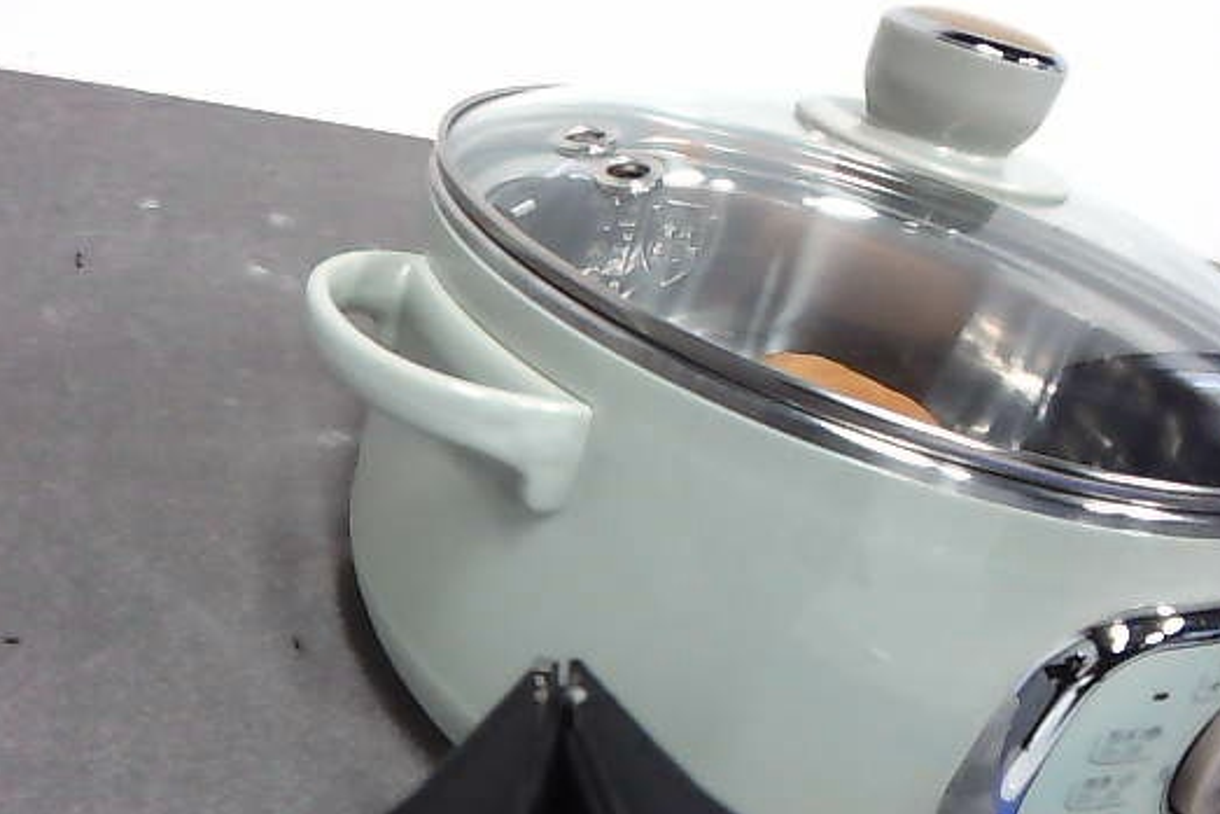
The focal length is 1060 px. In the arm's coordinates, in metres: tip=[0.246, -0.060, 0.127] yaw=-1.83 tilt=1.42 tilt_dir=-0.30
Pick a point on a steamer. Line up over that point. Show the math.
Steamer: at (728, 598)
Where the gripper would land: below the picture
Gap right in the picture ≈ 0.038 m
Gap up in the picture ≈ 0.062 m
Picture right, in the arm's axes = (cos(yaw), sin(yaw)) = (cos(-1.83), sin(-1.83)) = (-0.256, -0.967)
Picture up, in the arm's axes = (-sin(yaw), cos(yaw)) = (0.967, -0.256)
Move = gap right × picture right + gap up × picture up = 0.038 × (-0.256, -0.967) + 0.062 × (0.967, -0.256) = (0.050, -0.053) m
Target = tip + move = (0.246, -0.060) + (0.050, -0.053) = (0.296, -0.113) m
Distance to move = √(0.050² + (-0.053)²) = 0.073 m
Lined up already (within 0.02 m)? 0.073 ≥ 0.02, so no
